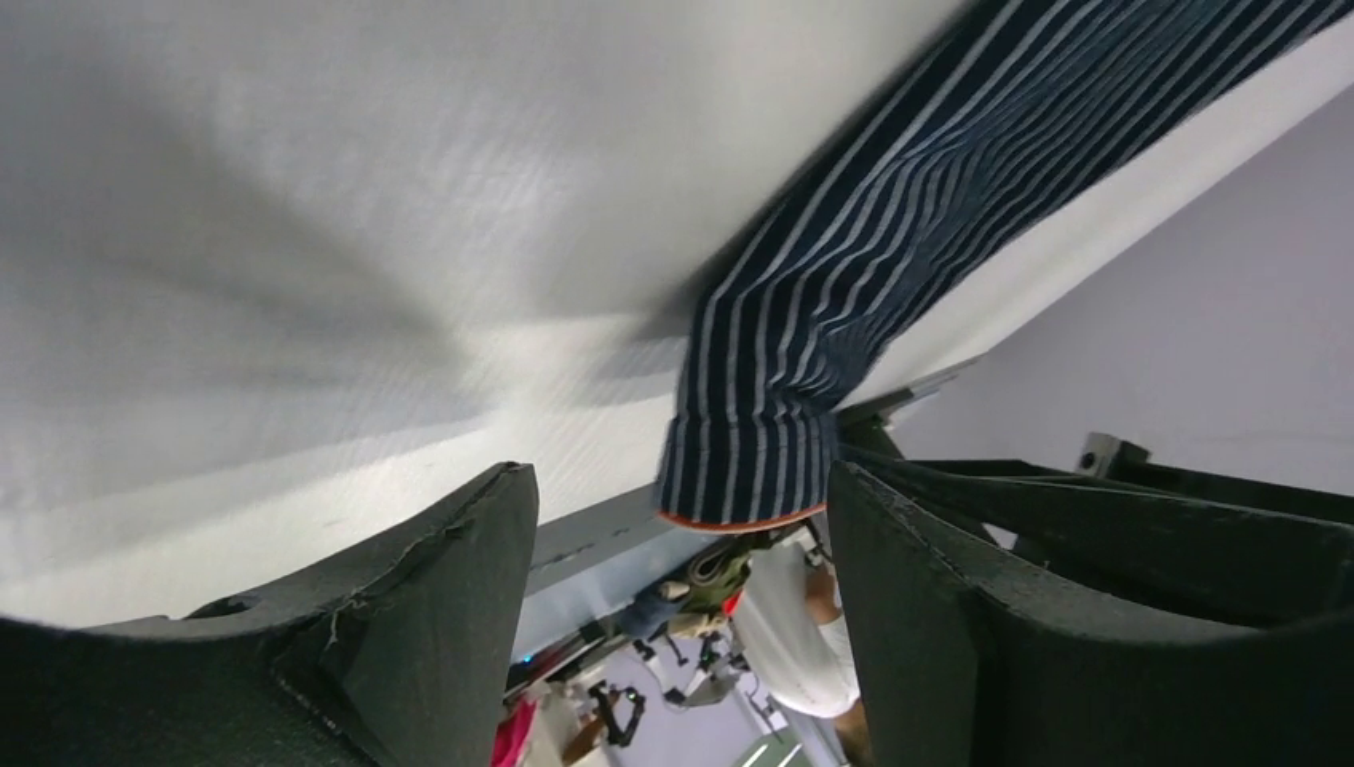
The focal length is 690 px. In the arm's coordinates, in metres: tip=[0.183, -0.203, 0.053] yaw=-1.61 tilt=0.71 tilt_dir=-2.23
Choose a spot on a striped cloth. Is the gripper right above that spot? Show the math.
Striped cloth: at (1056, 83)
Spot straight below the gripper: (595, 343)
Error right in the picture ≈ 0.108 m
Error up in the picture ≈ 0.031 m
Picture right, in the arm's axes = (cos(yaw), sin(yaw)) = (cos(-1.61), sin(-1.61)) = (-0.039, -0.999)
Picture up, in the arm's axes = (-sin(yaw), cos(yaw)) = (0.999, -0.039)
Move = error right × picture right + error up × picture up = 0.108 × (-0.039, -0.999) + 0.031 × (0.999, -0.039) = (0.027, -0.109) m
New position = tip + move = (0.183, -0.203) + (0.027, -0.109) = (0.210, -0.312) m
Length of the move = √(0.027² + (-0.109)²) = 0.112 m
Lined up (within 0.02 m)? 0.112 ≥ 0.02, so no
